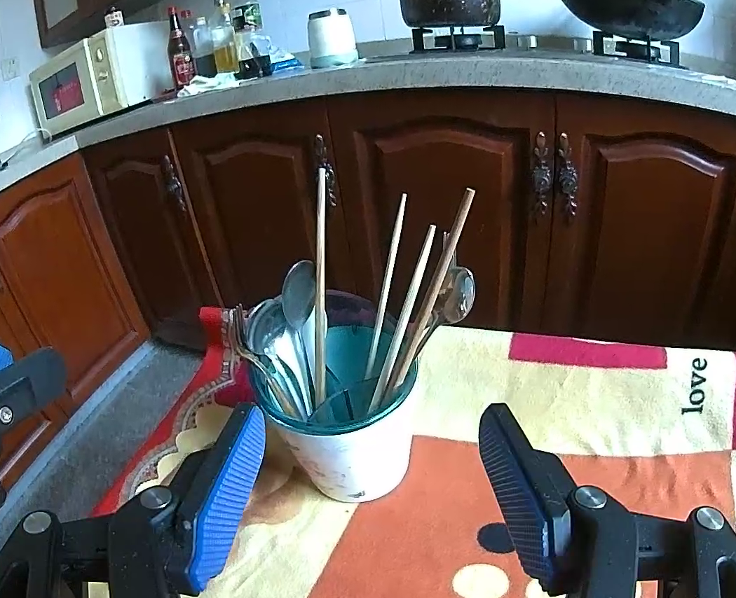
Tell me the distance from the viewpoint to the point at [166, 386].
124.6 cm
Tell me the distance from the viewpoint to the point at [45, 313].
95.2 cm
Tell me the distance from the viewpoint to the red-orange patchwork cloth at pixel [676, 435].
31.3 cm
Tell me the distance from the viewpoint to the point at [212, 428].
42.4 cm
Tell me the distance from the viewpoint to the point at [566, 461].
33.2 cm
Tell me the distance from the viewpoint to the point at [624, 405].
34.1 cm
